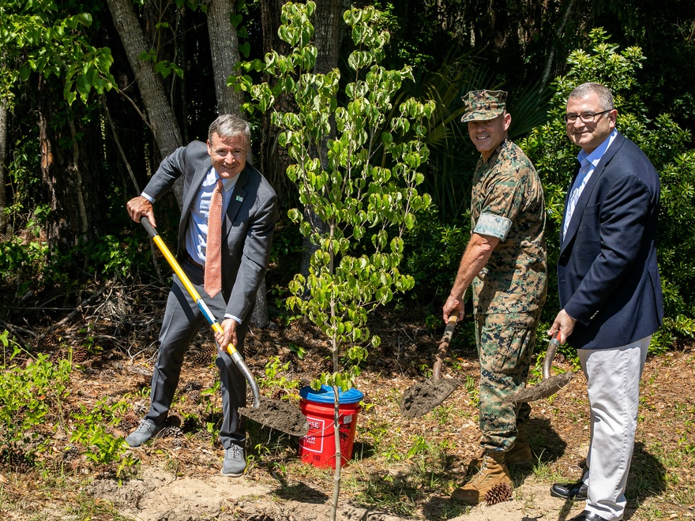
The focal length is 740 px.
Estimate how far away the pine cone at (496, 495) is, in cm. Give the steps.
Endpoints: (484, 497), (512, 489)
True span ≈ 15.7 cm
Span in pixels = √((512 - 484)² + (497 - 489)²) = 29 px
Depth = focal length · true span / span in pixels = 740 · 15.7 / 29 = 400.6 cm
